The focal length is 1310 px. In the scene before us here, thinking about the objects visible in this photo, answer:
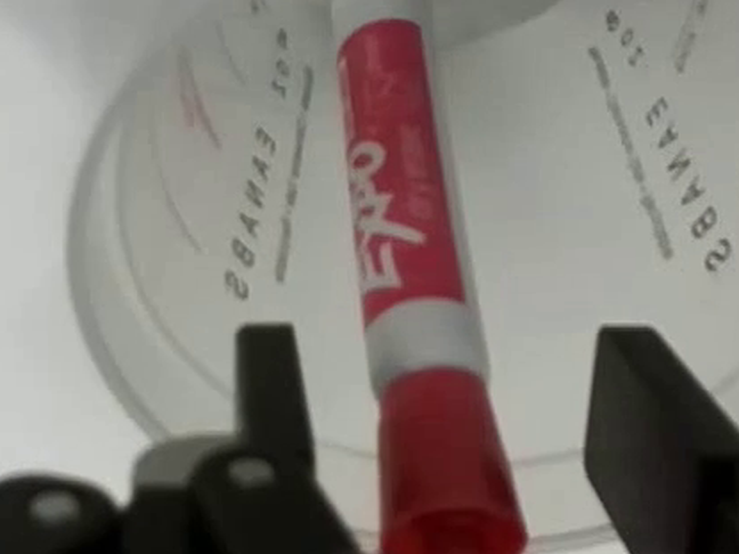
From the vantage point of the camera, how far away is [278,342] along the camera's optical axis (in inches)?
6.19

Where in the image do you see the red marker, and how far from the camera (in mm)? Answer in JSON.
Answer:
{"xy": [414, 173], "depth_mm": 191}

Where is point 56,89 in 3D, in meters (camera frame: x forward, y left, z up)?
(0.260, 0.064, 0.038)

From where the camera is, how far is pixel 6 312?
0.299 meters

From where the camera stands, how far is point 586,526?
0.585 ft

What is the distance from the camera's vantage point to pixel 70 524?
11.3 cm

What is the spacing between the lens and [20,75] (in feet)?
0.845

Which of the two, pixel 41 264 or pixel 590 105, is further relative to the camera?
pixel 41 264

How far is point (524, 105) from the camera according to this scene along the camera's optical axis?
0.248 metres

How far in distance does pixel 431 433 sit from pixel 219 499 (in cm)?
4.2

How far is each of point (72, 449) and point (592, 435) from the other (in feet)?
0.622

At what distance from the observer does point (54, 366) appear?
1.017 feet

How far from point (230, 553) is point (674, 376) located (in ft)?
0.212

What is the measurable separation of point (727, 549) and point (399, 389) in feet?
0.150

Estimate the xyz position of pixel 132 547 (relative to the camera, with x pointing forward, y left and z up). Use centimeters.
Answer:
(12.0, 2.2, -2.5)

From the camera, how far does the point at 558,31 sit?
24.7 cm
